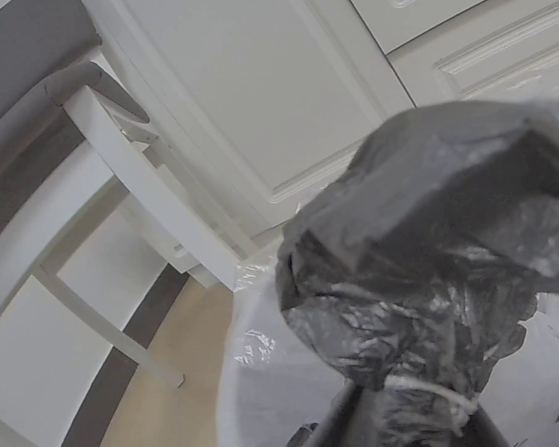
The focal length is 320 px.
From this vantage point, how far off is the spot at (229,112)? Tell me briefly. Answer: About 575mm.
Distance from camera to the spot at (237,79) minus distance to the spot at (258,390): what is it? Answer in a sentence. Answer: I'd say 380mm.
What is the distance between the spot at (258,390) and the spot at (240,414), measured point to point? Tell me briefly. Answer: Close to 19mm.
Estimate the extra distance from the camera to the spot at (127,51) compared with the spot at (354,93). Answer in a sentence. Answer: The gap is 99mm.
